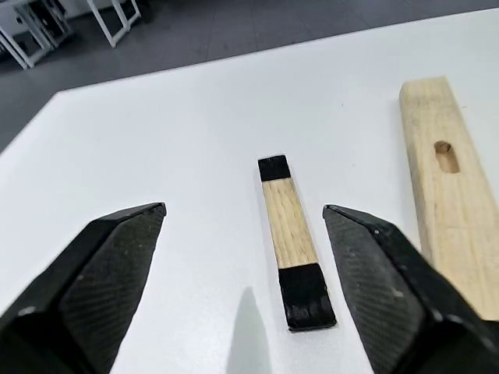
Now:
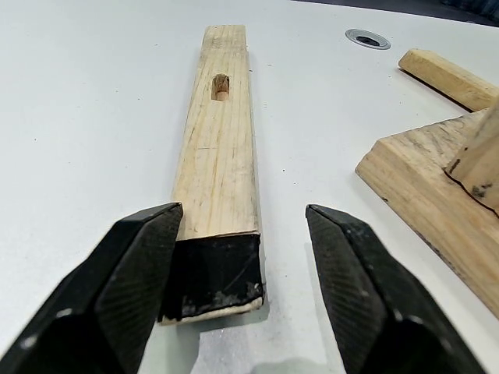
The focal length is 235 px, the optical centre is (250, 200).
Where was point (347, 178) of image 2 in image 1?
out of view
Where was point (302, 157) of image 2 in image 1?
out of view
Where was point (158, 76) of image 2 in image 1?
[349, 139]
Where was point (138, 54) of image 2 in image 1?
[324, 120]
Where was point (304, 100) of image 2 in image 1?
out of view
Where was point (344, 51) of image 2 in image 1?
out of view
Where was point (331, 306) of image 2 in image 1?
on the gripper
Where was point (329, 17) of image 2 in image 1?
[493, 25]
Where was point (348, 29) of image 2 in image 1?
out of view
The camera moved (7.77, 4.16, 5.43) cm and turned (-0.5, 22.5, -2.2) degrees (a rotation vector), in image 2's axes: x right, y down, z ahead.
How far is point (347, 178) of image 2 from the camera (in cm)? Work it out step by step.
In image 1: out of view, so can't triangulate
Depth ≈ 15.3 cm
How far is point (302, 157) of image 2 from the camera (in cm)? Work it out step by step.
In image 1: out of view, so can't triangulate
Depth ≈ 15.9 cm
